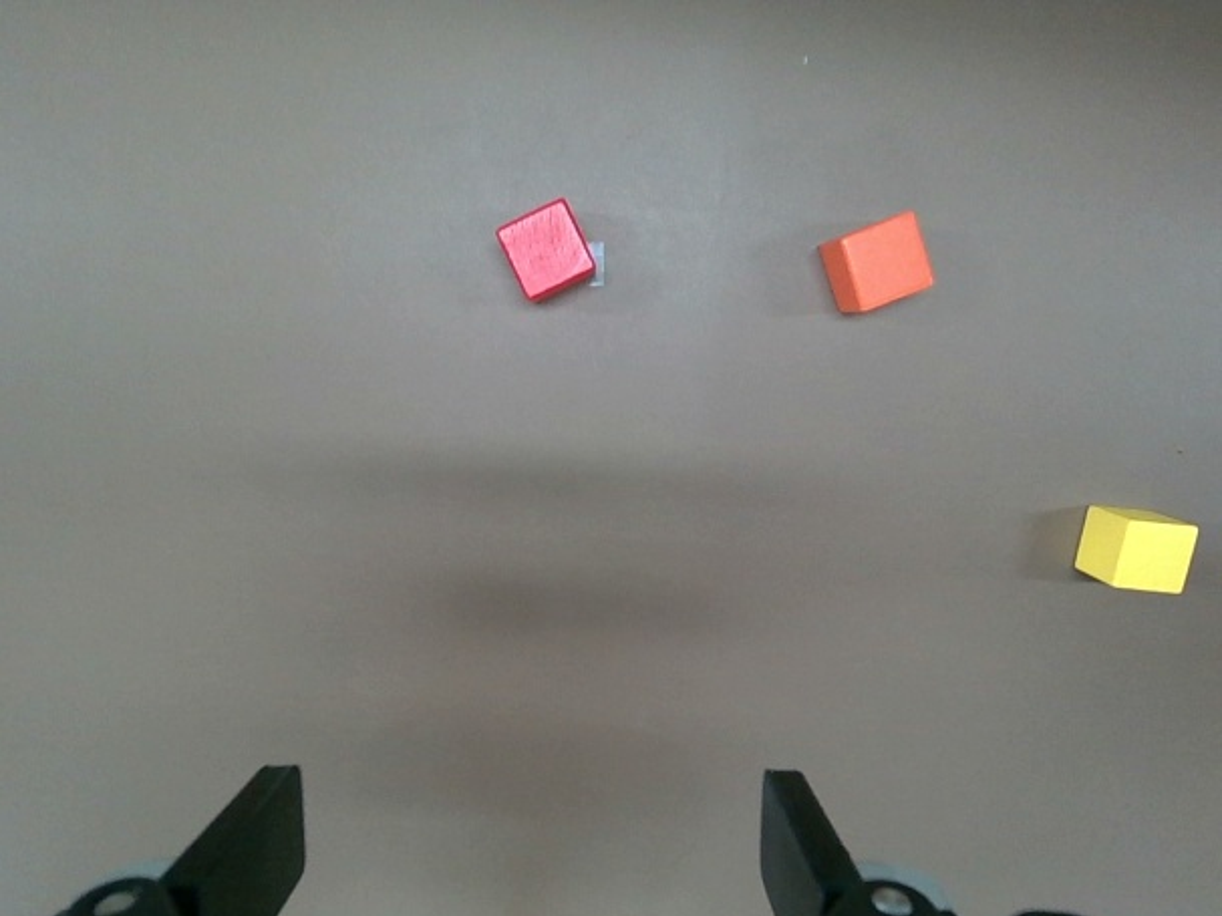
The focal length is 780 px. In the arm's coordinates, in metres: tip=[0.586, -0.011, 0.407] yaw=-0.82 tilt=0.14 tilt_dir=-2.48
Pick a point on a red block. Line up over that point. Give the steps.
Red block: pixel (542, 250)
Where the gripper would land: (576, 445)
Gap right in the image ~ -0.017 m
Gap up in the image ~ 0.134 m
Image right, in the arm's axes = (cos(yaw), sin(yaw)) = (cos(-0.82), sin(-0.82)) = (0.682, -0.731)
Image up, in the arm's axes = (-sin(yaw), cos(yaw)) = (0.731, 0.682)
Move = gap right * image right + gap up * image up = -0.017 * (0.682, -0.731) + 0.134 * (0.731, 0.682) = (0.086, 0.104) m
Target = tip + move = (0.586, -0.011) + (0.086, 0.104) = (0.672, 0.093) m
Distance to move = sqrt(0.086**2 + 0.104**2) = 0.135 m
Lined up before moving (within 0.02 m)? 0.135 >= 0.02, so no
